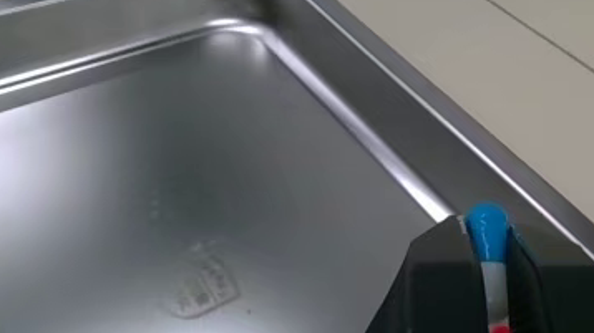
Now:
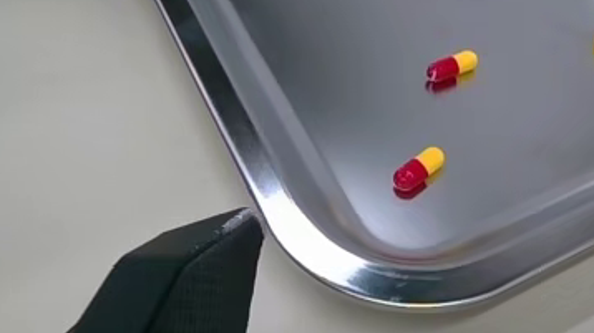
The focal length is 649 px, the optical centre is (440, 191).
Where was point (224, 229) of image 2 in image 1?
on the gripper
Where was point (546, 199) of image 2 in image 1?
out of view
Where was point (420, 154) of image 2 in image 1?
out of view
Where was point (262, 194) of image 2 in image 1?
out of view
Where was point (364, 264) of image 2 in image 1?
out of view
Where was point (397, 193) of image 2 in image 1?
out of view
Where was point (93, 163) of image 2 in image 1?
out of view
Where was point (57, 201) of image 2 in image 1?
out of view
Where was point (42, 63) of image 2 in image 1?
out of view
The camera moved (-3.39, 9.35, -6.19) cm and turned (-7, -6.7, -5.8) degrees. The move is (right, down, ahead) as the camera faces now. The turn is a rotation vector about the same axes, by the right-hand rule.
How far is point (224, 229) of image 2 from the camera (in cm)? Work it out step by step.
Match in image 1: it moves with the camera, so can't triangulate
Estimated depth ≈ 9.0 cm
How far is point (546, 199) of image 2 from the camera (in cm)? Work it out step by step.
Match in image 1: out of view, so can't triangulate
Estimated depth ≈ 21.4 cm
